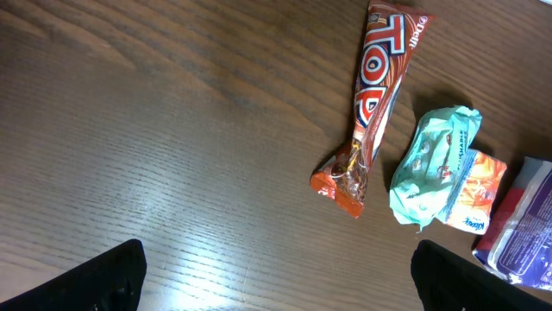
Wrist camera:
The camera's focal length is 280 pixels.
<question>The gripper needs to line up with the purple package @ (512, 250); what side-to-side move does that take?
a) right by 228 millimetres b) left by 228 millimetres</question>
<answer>a)</answer>
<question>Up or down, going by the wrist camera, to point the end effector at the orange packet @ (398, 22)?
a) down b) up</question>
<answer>b)</answer>
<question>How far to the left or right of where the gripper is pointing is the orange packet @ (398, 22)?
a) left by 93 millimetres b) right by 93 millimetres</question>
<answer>b)</answer>
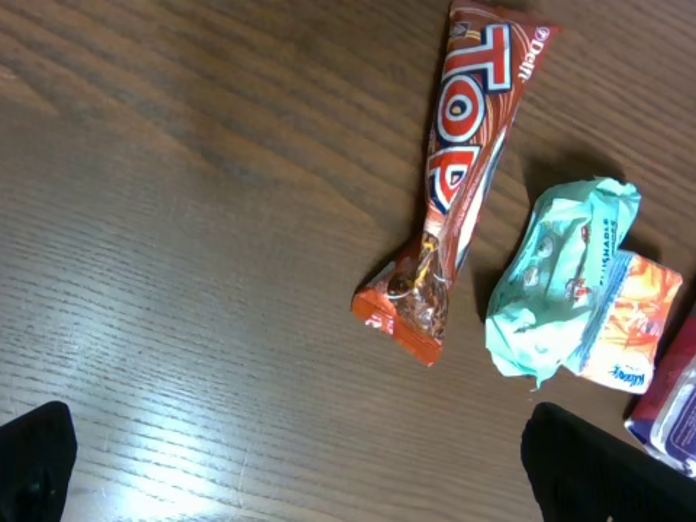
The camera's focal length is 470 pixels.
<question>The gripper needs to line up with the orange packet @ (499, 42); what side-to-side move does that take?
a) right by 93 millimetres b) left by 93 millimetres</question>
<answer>a)</answer>
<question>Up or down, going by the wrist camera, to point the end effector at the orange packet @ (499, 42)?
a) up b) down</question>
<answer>a)</answer>
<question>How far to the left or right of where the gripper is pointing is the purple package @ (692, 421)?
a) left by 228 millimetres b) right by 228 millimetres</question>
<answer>b)</answer>
